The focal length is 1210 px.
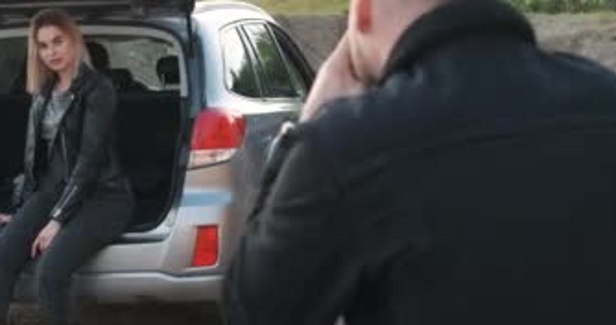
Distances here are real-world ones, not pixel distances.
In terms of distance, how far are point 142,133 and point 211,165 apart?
1263 mm

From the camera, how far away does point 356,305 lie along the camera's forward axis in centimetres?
163

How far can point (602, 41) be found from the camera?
2128 centimetres

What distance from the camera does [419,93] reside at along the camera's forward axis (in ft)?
4.97

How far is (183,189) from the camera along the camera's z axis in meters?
5.02

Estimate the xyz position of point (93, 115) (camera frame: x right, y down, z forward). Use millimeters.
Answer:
(-913, -200, 5122)

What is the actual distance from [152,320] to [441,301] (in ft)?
15.9

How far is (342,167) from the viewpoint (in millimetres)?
1507

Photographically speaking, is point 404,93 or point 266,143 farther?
point 266,143

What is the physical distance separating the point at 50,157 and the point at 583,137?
4022 mm

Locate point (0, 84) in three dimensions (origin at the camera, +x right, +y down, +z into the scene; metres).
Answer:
(-1.61, -0.41, 6.32)

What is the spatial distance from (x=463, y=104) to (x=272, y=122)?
13.5 ft

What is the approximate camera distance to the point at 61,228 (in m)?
4.98

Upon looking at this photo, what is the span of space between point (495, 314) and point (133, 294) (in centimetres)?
362

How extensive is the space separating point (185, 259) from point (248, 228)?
132 inches

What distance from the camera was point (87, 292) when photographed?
16.4 ft

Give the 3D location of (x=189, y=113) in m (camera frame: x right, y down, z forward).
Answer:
(-0.51, -0.21, 5.14)

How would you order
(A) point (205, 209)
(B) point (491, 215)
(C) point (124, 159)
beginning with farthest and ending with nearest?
(C) point (124, 159)
(A) point (205, 209)
(B) point (491, 215)

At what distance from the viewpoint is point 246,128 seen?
5202 mm

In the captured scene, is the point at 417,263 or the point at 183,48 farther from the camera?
the point at 183,48

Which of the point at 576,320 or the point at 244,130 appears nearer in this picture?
the point at 576,320

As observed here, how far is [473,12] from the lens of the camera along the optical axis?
158 centimetres

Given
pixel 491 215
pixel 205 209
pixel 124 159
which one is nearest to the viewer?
pixel 491 215
